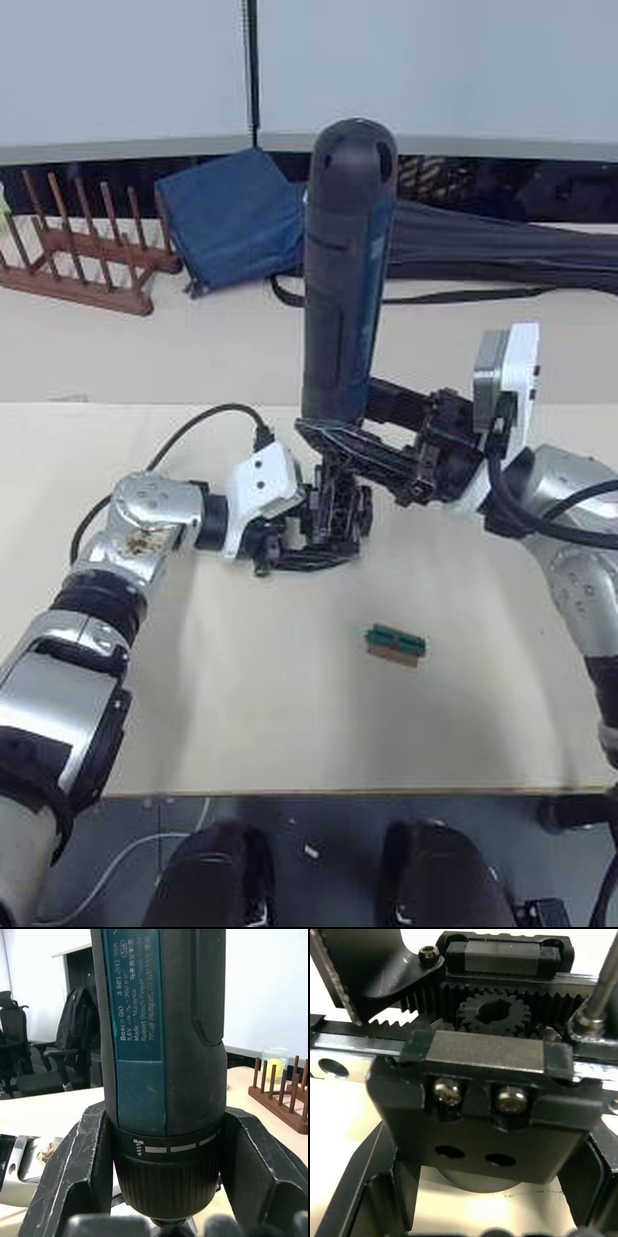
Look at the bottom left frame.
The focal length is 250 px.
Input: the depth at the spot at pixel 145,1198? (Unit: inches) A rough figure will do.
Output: 3 inches.
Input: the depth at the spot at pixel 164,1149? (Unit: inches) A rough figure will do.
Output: 3 inches.
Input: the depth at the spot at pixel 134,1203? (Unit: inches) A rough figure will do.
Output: 3 inches.
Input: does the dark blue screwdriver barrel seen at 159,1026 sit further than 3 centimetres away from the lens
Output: Yes.
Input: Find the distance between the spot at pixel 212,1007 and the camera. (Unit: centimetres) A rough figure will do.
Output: 7 centimetres.
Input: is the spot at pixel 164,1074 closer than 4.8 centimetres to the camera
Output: No.
